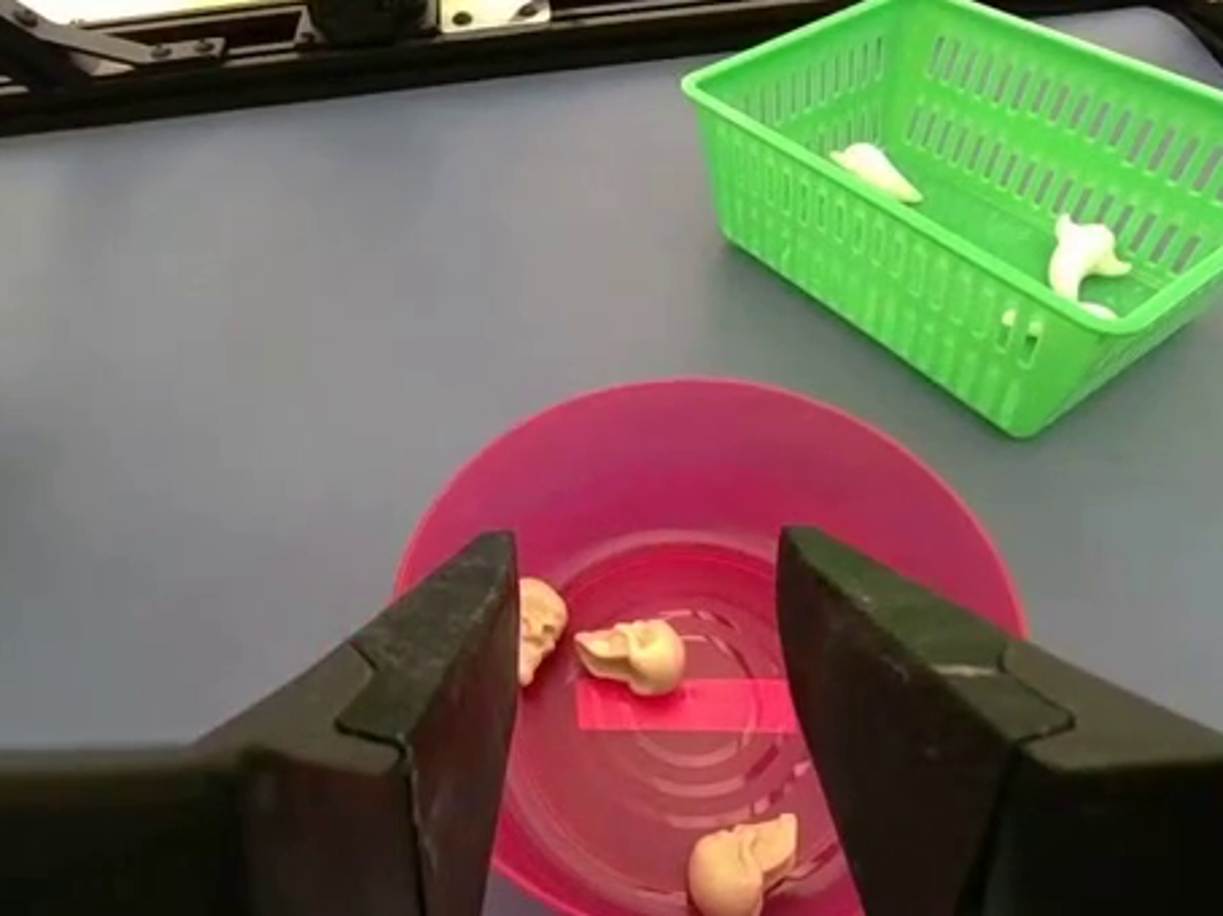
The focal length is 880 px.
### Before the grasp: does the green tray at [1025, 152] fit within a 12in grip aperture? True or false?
True.

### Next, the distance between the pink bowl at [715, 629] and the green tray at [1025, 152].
I'd say 0.21m.

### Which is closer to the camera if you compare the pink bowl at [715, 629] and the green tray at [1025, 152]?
The pink bowl, by the look of it.

